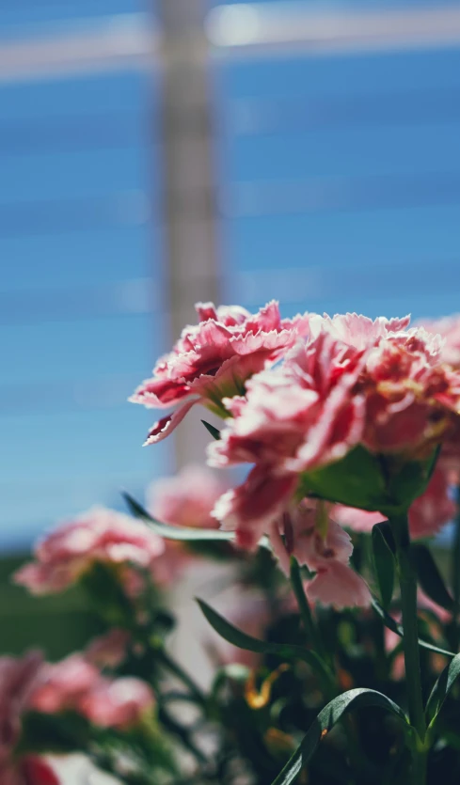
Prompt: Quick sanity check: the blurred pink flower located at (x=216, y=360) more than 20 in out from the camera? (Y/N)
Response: N

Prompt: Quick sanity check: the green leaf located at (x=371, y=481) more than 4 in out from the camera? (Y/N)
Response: Y

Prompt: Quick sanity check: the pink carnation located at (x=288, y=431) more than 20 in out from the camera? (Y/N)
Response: N

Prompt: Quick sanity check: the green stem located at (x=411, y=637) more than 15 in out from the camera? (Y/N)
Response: N

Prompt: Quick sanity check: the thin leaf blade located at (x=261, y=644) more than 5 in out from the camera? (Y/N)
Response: Y

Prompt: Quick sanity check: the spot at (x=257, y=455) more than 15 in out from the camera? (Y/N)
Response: N

